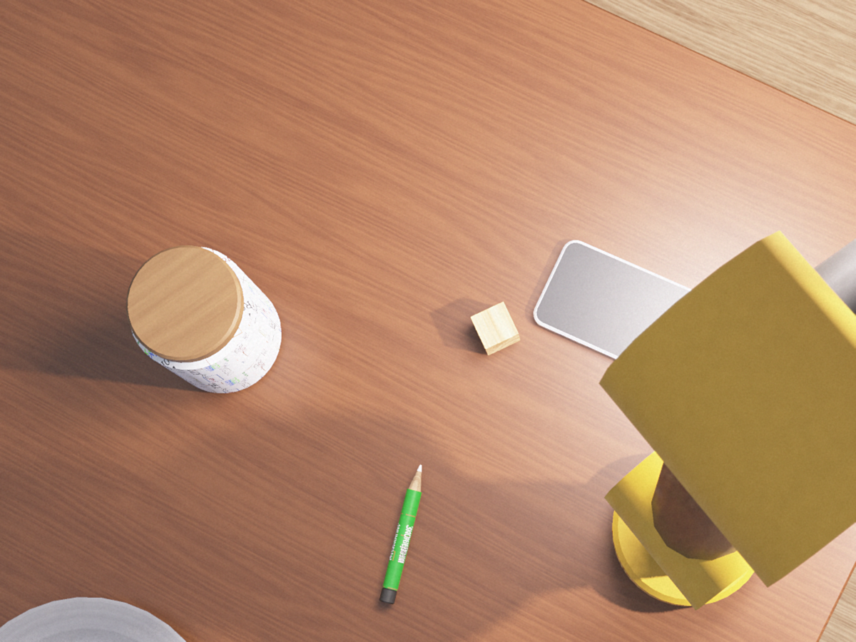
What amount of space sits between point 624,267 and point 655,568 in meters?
0.231

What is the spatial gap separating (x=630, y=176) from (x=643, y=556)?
0.975 ft

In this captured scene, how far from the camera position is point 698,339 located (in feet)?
1.748

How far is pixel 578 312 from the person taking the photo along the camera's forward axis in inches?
48.76

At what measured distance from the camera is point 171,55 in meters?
1.323

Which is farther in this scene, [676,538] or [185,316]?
[185,316]

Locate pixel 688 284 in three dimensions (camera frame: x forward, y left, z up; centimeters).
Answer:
(124.2, -19.9, 2.8)

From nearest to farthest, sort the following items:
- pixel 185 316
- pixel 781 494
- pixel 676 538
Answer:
pixel 781 494 → pixel 676 538 → pixel 185 316

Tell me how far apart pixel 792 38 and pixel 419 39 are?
3.104 ft

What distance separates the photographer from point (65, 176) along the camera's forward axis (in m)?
1.312

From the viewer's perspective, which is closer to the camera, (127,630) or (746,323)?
(746,323)

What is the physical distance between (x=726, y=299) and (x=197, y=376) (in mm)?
700

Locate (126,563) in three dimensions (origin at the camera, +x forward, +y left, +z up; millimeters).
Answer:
(1245, 231, -186)

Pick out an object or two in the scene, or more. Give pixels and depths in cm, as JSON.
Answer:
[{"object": "marker", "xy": [401, 540], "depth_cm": 121.5}, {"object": "cube", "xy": [495, 328], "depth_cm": 122.3}]

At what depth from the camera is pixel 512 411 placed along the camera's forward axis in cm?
123.7

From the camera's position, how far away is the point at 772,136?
4.128 feet

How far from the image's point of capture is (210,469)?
4.111 ft

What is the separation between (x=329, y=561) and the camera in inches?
48.40
